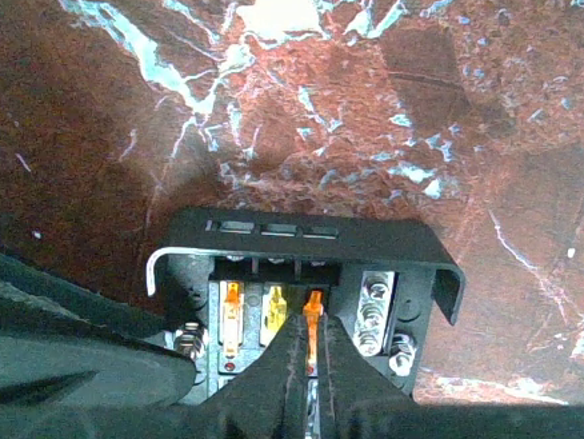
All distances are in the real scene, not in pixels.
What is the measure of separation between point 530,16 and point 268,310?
4.39 inches

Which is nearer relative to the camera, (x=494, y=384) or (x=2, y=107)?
(x=2, y=107)

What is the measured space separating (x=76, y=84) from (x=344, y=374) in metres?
0.112

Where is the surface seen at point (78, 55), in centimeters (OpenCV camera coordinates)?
(-5.9, -4.5, 14.9)

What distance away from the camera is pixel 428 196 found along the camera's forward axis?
0.549 ft

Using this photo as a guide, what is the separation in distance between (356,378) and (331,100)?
0.089m

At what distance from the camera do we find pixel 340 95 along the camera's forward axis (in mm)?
155

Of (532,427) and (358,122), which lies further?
(358,122)

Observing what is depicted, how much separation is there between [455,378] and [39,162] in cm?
16.3

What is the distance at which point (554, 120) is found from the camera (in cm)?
15.9

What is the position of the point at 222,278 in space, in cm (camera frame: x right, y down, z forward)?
(-2.0, 1.7, 14.9)

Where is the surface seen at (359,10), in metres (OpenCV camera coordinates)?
(0.019, -0.057, 0.146)

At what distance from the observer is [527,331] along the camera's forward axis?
0.617 ft

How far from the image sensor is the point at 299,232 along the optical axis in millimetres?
153

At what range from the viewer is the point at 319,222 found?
0.529 ft

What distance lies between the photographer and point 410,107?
0.514 feet

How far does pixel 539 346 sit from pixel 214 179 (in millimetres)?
135

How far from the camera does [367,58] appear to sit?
0.496 ft

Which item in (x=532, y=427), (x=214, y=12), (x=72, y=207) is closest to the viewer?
(x=532, y=427)

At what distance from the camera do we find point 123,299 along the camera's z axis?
180 mm

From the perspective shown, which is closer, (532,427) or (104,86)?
(532,427)

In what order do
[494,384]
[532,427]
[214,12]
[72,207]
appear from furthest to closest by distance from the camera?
[494,384]
[72,207]
[214,12]
[532,427]

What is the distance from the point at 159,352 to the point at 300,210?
0.061m
